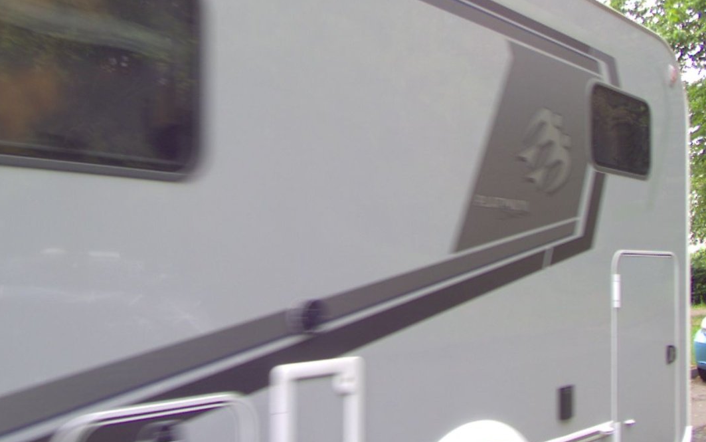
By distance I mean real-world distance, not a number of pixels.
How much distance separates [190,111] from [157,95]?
99 millimetres

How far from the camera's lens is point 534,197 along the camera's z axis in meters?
2.91

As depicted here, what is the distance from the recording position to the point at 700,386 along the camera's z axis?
872 cm

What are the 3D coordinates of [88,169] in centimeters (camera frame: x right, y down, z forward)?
(-66, -12, 161)

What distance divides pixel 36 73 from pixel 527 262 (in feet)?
6.69

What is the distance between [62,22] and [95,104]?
0.70 feet

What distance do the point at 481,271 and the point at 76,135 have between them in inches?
65.6

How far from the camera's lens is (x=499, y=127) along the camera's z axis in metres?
2.72

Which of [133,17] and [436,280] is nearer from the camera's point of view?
[133,17]

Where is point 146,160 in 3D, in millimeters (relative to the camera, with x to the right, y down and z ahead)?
(-474, -132, 1485)

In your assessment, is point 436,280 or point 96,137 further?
point 436,280

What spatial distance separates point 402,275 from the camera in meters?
2.13

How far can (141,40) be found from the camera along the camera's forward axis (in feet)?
5.51

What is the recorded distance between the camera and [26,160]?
1.31 meters

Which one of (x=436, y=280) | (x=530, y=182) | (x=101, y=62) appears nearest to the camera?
(x=101, y=62)

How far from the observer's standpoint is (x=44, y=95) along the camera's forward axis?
165 cm

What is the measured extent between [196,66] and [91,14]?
303 mm

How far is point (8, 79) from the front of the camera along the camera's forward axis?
4.96 ft

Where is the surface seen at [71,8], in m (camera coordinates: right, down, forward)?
(-0.69, -0.50, 1.59)

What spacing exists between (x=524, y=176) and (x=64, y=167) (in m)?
1.98

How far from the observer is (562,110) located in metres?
3.10

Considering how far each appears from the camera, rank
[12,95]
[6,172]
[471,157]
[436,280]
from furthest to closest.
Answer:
[471,157] → [436,280] → [12,95] → [6,172]

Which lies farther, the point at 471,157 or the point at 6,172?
the point at 471,157
